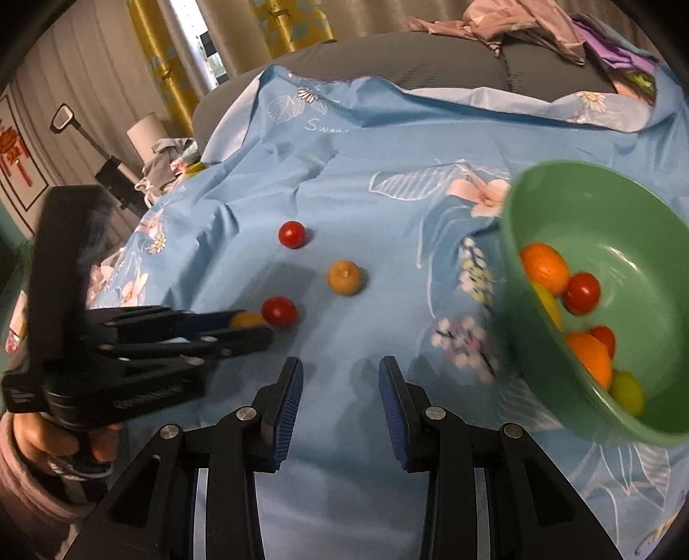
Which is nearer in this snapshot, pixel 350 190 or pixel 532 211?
pixel 532 211

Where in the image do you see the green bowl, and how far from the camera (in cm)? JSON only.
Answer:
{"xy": [560, 206], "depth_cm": 14.6}

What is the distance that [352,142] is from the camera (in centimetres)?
38.2

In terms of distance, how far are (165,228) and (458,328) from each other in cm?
42.9

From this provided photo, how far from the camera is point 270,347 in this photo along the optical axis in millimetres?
194

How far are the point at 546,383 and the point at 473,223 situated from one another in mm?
119

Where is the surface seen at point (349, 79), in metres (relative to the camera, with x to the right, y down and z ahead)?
(0.011, -0.396, 0.369)

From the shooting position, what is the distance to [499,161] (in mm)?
251

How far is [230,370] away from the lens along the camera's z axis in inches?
7.50

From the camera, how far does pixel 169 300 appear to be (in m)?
0.229

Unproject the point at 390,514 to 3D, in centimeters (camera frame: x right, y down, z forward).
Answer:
(2.0, 9.4, 8.4)

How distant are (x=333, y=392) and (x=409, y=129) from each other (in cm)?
42.7

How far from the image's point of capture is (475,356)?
0.117m

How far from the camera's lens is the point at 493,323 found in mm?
128

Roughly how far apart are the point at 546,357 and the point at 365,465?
3.92 inches

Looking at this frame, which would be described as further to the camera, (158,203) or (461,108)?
(158,203)

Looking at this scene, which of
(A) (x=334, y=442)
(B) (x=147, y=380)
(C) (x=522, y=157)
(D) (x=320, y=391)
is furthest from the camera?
(C) (x=522, y=157)

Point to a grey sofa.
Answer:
(430, 60)

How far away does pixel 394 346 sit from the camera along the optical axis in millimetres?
168
